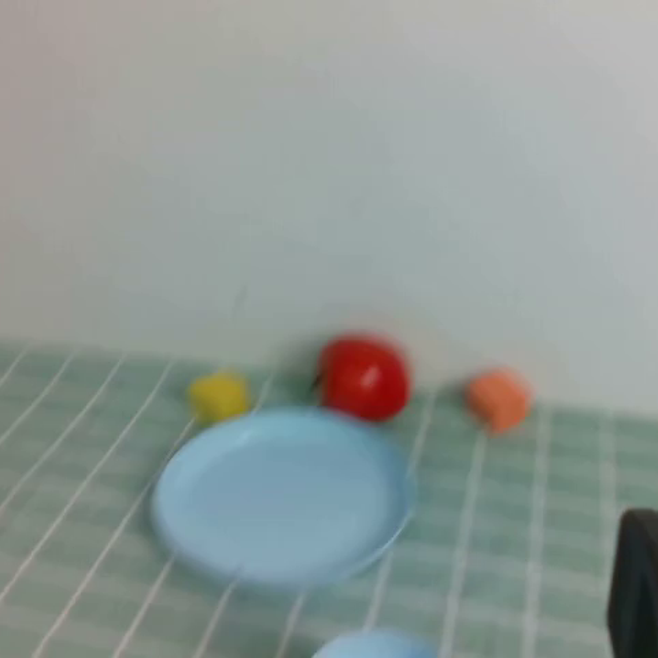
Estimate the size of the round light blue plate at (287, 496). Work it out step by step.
Actual span ≈ 19.1 cm
Opposite edges: (152, 498), (413, 498)
Span in the image = 413 − 152 = 261 px
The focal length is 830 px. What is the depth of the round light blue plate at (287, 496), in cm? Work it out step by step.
Depth = focal length × actual span ÷ span in the image = 830 × 19.1 ÷ 261 = 60.7 cm
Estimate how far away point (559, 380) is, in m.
0.703
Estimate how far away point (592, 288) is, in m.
0.649
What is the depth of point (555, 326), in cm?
67.6
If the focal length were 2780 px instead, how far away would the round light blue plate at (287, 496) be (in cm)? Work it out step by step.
Depth = focal length × actual span ÷ span in the image = 2780 × 19.1 ÷ 261 = 203.4 cm
